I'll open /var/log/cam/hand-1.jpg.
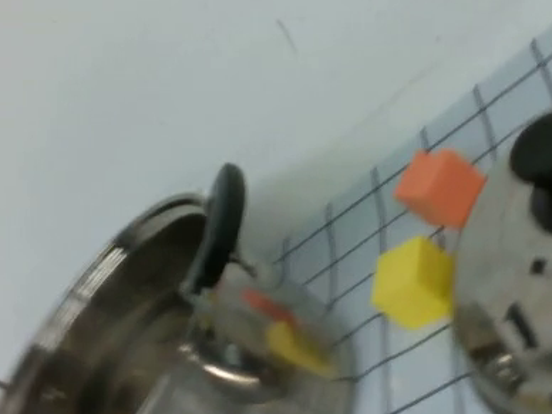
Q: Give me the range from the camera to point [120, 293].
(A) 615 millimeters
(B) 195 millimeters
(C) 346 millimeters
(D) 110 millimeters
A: A
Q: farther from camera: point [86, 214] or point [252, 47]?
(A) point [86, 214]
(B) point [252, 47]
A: A
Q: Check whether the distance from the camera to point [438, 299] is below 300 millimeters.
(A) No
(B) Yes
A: A
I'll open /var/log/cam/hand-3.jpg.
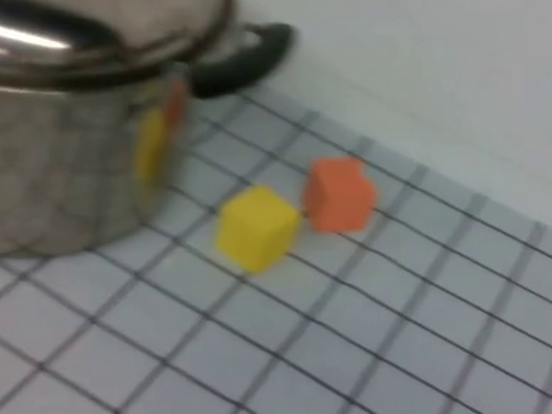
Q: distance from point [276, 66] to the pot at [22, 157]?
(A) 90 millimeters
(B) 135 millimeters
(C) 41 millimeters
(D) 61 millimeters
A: B
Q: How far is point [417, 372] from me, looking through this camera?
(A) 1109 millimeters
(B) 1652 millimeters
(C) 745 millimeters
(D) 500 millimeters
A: D
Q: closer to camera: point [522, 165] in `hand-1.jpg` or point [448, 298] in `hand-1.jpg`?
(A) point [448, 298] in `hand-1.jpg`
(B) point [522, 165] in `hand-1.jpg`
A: B
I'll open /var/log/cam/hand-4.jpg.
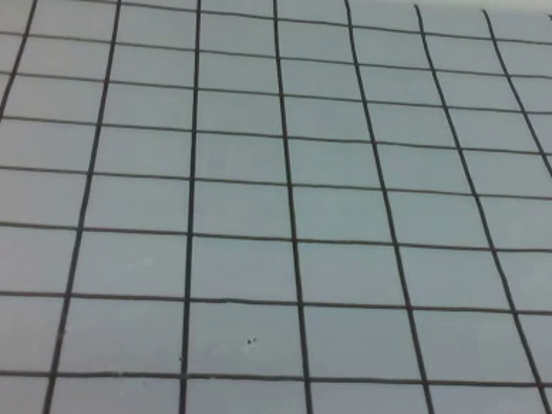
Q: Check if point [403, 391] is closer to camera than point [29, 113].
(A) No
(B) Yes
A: B
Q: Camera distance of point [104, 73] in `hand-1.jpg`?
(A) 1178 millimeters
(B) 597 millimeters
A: B
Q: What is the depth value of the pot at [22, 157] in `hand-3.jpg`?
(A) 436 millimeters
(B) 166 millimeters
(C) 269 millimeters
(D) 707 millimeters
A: A
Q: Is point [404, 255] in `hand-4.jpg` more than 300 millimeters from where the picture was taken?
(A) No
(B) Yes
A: B
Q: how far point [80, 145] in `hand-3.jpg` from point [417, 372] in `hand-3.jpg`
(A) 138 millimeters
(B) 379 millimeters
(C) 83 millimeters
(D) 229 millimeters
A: D
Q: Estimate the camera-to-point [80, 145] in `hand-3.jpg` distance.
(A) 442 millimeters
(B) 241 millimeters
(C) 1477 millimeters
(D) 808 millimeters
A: A
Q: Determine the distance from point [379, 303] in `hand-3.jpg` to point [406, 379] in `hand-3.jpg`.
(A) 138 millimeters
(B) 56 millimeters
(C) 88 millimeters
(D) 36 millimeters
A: B
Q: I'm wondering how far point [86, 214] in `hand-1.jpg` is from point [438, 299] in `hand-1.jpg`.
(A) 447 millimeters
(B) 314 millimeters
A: B
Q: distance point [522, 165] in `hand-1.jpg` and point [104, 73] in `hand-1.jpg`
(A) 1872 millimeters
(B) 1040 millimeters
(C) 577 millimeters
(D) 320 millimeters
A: D
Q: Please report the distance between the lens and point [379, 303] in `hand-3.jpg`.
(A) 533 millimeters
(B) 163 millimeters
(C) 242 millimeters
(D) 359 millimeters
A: A
